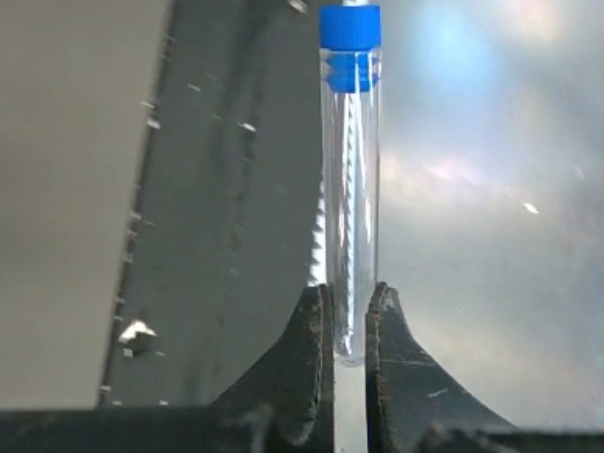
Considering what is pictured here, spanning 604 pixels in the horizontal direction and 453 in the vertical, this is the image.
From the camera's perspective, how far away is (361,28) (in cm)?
12.0

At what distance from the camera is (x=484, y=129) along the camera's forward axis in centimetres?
47.7

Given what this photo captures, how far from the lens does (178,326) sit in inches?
13.83

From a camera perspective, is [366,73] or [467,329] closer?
[366,73]

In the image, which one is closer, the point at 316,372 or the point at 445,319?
the point at 316,372

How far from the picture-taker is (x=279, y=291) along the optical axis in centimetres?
38.2

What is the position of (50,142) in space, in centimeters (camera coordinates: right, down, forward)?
(-13.0, -4.4, 32.7)

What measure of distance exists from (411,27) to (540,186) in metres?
0.177

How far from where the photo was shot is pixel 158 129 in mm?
353

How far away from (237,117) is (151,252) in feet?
0.318

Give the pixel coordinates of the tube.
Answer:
[351, 207]

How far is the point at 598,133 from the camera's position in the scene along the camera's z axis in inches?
21.54

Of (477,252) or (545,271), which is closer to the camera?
(477,252)

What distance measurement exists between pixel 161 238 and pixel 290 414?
286 millimetres

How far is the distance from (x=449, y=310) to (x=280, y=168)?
0.169m

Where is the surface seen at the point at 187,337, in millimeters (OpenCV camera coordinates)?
(-65, 63, 353)

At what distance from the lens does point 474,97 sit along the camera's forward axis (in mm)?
473

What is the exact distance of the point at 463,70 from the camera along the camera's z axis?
0.470 meters
